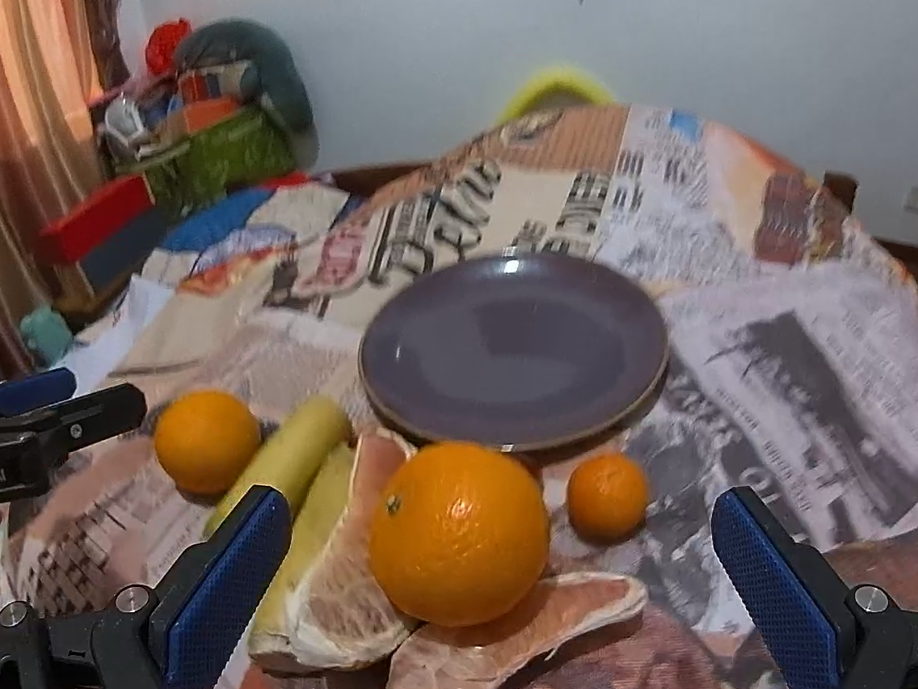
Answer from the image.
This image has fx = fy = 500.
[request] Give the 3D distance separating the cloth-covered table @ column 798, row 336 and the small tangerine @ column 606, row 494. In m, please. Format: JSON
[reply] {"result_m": 0.209}
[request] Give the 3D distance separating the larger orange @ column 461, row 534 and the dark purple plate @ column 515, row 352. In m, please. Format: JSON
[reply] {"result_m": 0.188}
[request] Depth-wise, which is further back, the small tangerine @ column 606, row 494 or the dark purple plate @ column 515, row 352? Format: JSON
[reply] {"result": "dark purple plate"}
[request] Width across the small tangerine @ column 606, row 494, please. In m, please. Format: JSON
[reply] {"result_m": 0.037}
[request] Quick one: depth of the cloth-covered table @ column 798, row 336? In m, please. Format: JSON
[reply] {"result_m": 0.308}
